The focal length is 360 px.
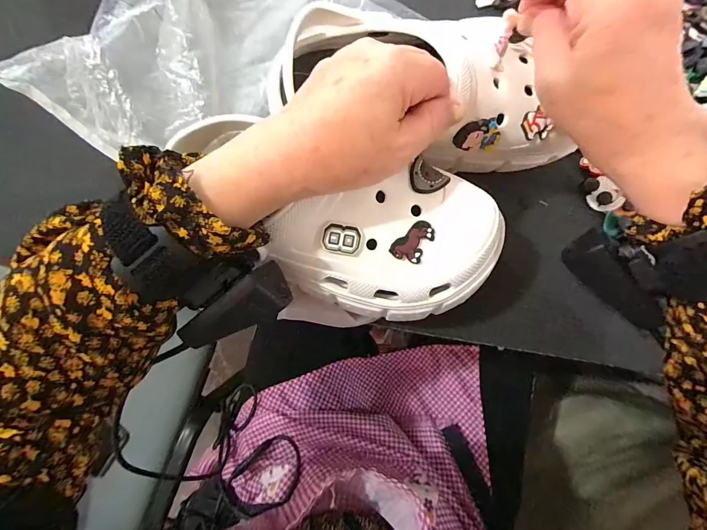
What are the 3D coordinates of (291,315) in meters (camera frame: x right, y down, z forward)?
(-0.048, 0.039, 0.276)

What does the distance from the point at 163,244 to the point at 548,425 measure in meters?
0.779

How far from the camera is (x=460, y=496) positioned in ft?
1.448

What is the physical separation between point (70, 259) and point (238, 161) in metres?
0.098

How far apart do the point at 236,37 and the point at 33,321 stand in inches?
12.63

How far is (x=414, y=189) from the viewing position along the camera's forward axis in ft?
0.746

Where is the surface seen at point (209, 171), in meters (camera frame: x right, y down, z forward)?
(-0.069, -0.045, 0.171)

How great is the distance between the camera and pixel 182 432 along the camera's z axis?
562 mm

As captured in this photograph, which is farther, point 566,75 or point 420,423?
point 420,423

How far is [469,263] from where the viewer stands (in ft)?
0.742

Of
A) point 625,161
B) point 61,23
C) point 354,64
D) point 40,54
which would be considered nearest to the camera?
point 354,64

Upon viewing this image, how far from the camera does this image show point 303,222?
0.217 meters

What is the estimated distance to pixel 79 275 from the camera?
6.96 inches

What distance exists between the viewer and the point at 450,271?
0.228 meters

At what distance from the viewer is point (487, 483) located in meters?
0.456

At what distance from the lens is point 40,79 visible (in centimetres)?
27.0

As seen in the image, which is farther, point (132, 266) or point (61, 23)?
point (61, 23)

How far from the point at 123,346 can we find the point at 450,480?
1.392 ft

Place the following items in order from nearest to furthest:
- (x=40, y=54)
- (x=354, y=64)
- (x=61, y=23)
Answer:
1. (x=354, y=64)
2. (x=40, y=54)
3. (x=61, y=23)

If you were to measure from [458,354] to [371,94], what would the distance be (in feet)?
1.497

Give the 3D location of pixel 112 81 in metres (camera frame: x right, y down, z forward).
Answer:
(-0.179, -0.136, 0.265)

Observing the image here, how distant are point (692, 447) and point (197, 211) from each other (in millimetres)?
346

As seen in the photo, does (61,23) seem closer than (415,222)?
No
